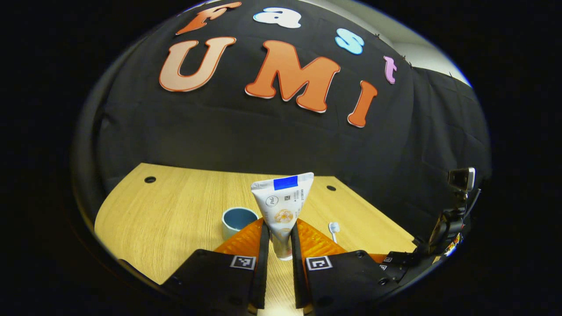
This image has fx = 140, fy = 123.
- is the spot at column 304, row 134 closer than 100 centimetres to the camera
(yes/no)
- yes
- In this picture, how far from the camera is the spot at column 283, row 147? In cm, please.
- 68.4 centimetres, roughly.
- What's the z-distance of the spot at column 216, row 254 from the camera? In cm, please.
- I'd say 6.4 centimetres.
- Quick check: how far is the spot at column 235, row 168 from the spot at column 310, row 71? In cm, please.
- approx 64.1 centimetres
